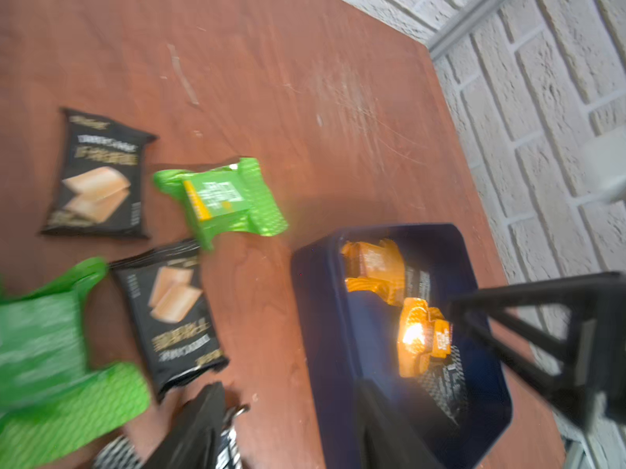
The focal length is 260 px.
The distance from the camera to point x=156, y=363 is 13.8 cm.
The camera depth at point x=267, y=209 is 21.2 cm.
From the camera's viewpoint, the farther of point x=93, y=389 and point x=470, y=72 is point x=470, y=72.
From the viewpoint of this photo, point x=535, y=184 is 50.7 cm away.
The distance from the camera to point x=514, y=97 is 51.9 cm.
The camera sees point x=158, y=354 at a depth of 14.0 cm.
